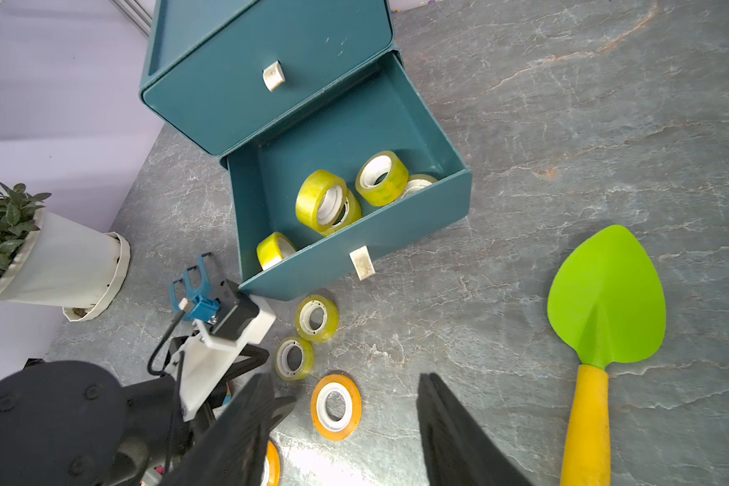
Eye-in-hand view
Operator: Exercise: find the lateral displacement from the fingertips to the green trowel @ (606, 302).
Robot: Right by 21.5 centimetres.
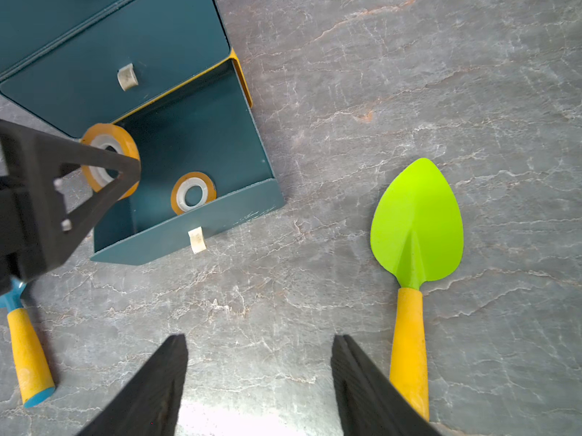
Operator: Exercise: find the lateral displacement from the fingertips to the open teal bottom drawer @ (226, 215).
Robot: Left by 3.0 centimetres.
